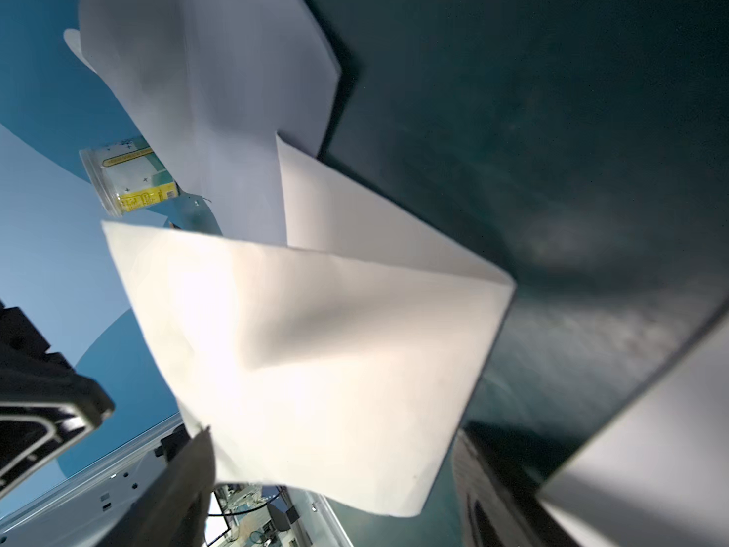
What is the Euclidean distance from the gripper fingertips to the paper near column 371, row 379? 2.3 cm.
